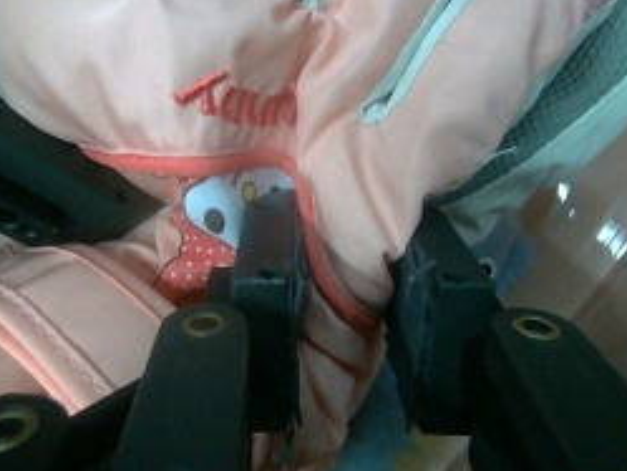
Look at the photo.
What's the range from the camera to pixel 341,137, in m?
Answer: 0.086
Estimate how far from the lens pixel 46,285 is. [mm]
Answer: 98
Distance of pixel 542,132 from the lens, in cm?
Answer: 10.8
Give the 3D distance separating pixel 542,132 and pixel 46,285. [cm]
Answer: 9.8
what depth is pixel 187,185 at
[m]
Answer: 0.103
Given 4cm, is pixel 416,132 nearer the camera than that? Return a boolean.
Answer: false
